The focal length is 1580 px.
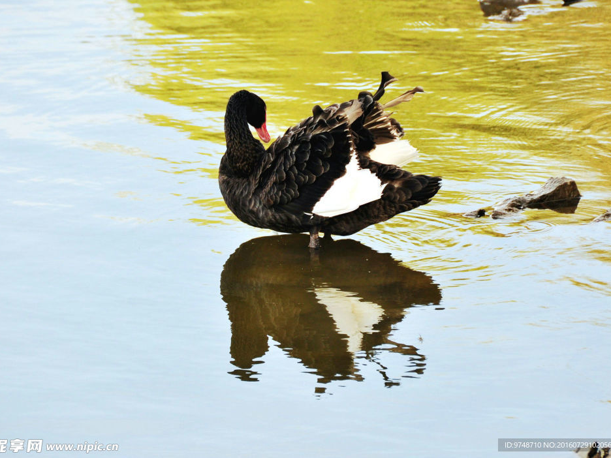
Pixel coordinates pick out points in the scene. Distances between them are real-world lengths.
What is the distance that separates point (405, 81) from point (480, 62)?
1687 mm

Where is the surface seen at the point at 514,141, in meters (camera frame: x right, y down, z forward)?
(1.91, -0.80, 14.46)

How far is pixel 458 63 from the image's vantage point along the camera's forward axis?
19895 millimetres

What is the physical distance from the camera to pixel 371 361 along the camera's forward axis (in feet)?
25.5

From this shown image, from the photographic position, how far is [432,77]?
18.8 metres

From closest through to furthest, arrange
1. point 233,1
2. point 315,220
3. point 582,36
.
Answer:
point 315,220 < point 582,36 < point 233,1

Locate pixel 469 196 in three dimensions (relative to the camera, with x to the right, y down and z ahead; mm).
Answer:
(1261, -254, 12196)

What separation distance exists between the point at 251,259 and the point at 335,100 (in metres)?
6.73

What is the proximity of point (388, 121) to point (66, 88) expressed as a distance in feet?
26.7

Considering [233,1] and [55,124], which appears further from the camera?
[233,1]

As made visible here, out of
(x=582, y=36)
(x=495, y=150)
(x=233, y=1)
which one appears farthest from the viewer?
(x=233, y=1)

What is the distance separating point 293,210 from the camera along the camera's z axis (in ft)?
34.0

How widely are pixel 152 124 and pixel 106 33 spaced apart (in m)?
8.19

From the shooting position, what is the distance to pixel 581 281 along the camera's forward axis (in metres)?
9.30

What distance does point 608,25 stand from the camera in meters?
22.9

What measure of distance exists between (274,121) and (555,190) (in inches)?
200

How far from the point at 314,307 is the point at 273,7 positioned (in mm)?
18932

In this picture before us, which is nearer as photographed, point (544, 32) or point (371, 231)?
point (371, 231)

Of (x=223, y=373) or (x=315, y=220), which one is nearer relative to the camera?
(x=223, y=373)

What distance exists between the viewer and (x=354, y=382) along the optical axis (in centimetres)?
739

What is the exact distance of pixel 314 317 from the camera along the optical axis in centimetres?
884

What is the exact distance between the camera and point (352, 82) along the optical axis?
1843cm

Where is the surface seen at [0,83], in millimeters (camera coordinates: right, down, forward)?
(-3557, -1700, 18458)
